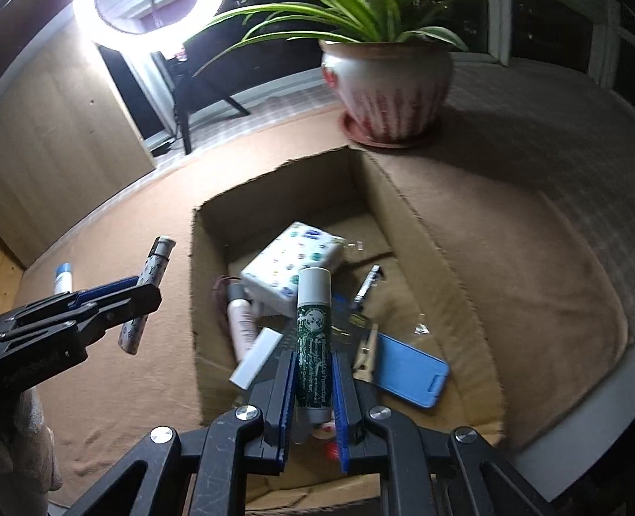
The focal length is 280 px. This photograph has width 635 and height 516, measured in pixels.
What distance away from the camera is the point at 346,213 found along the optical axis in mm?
278

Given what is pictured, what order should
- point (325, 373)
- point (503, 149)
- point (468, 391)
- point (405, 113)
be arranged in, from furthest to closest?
point (503, 149)
point (405, 113)
point (468, 391)
point (325, 373)

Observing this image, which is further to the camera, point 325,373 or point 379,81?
point 379,81

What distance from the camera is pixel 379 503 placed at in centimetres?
13.7

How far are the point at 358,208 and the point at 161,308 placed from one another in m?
0.24

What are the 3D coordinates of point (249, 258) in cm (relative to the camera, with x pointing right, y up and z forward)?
(-6.8, 0.0, 27.4)

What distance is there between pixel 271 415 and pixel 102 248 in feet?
1.55

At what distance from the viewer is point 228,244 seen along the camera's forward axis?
291 mm

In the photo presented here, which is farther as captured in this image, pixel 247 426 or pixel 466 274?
pixel 466 274

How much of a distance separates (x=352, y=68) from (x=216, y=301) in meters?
0.27

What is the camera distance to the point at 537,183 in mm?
268

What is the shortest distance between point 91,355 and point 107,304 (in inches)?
9.59

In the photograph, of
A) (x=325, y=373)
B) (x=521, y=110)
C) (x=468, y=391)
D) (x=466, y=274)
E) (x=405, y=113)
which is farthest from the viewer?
(x=521, y=110)

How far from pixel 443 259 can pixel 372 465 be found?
136 mm

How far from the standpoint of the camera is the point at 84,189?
0.44 metres

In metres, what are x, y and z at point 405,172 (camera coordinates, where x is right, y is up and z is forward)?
(0.103, 0.103, 0.311)

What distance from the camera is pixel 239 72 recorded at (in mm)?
518

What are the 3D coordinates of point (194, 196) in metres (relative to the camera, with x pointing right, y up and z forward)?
(-0.178, 0.093, 0.375)

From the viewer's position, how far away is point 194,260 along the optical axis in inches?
8.42

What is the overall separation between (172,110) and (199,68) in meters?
0.13

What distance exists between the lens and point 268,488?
5.91 inches

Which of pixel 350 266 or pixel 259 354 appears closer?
pixel 259 354

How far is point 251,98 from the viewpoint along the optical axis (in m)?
0.55
